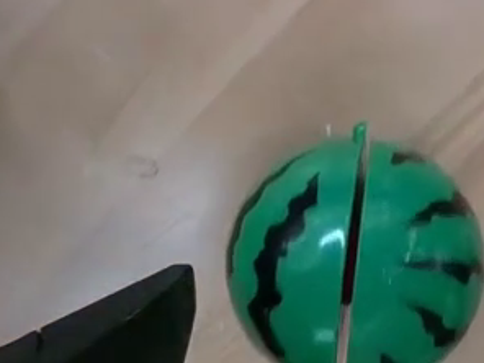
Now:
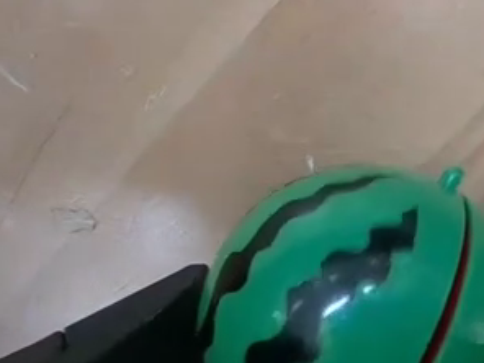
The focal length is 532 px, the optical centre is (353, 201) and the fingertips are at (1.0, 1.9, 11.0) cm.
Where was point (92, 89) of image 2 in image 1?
[163, 63]
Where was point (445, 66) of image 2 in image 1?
[436, 54]
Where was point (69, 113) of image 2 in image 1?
[144, 82]
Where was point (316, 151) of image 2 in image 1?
[332, 120]
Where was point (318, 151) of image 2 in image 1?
[334, 120]
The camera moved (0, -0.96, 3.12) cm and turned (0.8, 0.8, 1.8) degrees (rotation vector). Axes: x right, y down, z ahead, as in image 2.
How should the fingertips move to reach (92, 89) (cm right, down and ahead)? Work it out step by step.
Same point in image 1: (163, 63)
Lens distortion: small
With the camera's turn undone = (163, 63) rotated by (-0.8, -0.8, -1.8) degrees = (151, 76)
Disparity in x = 151 - 92 = 59 px
Pixels from centre = 151 - 353 = -202 px
Depth = (focal length * move right - pixels from centre * move ahead) / disparity = (532 * 0 - (-202) * 3.12) / 59 = (0 - (-630.24)) / 59 = 630.24 / 59 = 10.7 cm
Right of the camera = (x - centre x) * depth / focal length = (92 - 353) * 10.7 / 532 = -5.2 cm
Down from the camera = (y - centre y) * depth / focal length = (89 - 201) * 10.7 / 532 = -2.3 cm
From the fingertips = (right, down, depth) - fingertips = (-5.2, -2.3, 10.7) - (1.0, 1.9, 11.0) = (-6.2, -4.2, -0.3) cm
Between the fingers? no
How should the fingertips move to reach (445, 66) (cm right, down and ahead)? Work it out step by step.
Same point in image 1: (436, 54)
Lens distortion: small
With the camera's turn undone = (436, 54) rotated by (-0.8, -0.8, -1.8) degrees = (424, 60)
Disparity in x = 424 - 445 = -21 px
Pixels from centre = 424 - 353 = 71 px
Depth = (focal length * move right - pixels from centre * move ahead) / disparity = (532 * 0 - 71 * 3.12) / (-21) = (0 - 221.52) / (-21) = -221.52 / (-21) = 10.5 cm
Right of the camera = (x - centre x) * depth / focal length = (445 - 353) * 10.5 / 532 = 1.8 cm
Down from the camera = (y - centre y) * depth / focal length = (66 - 201) * 10.5 / 532 = -2.7 cm
From the fingertips = (right, down, depth) - fingertips = (1.8, -2.7, 10.5) - (1.0, 1.9, 11.0) = (0.8, -4.6, -0.5) cm
Between the fingers? no
